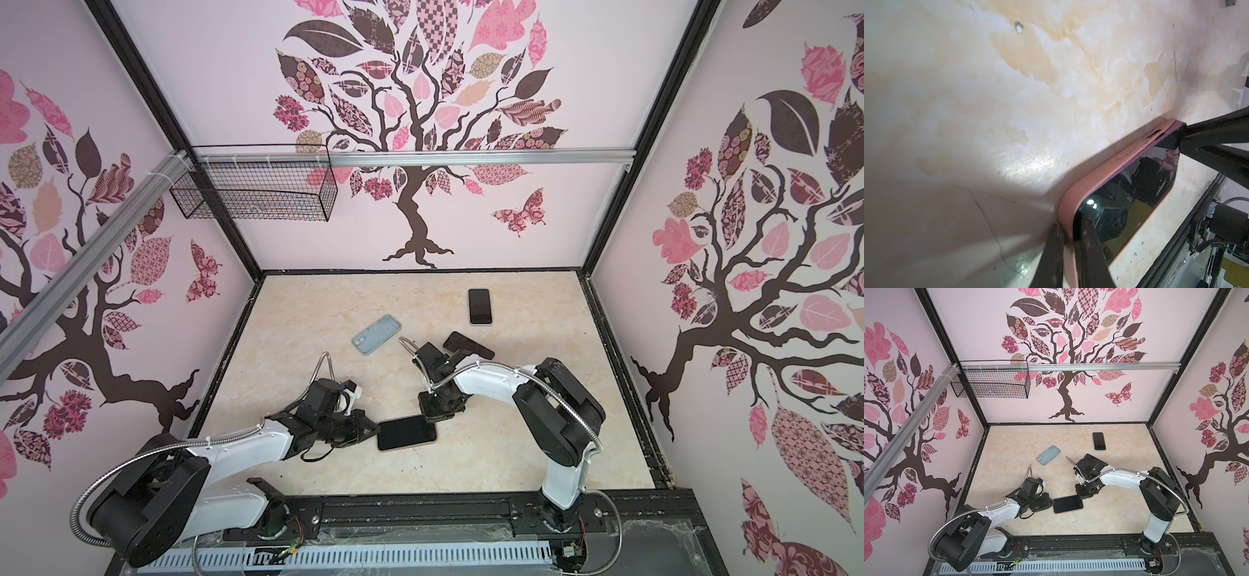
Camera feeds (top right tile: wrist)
how far till the fingertips are even with the pink phone case at (1090,186) 12 mm
Is the pink phone case at (1090,186) left or right of the robot hand? right
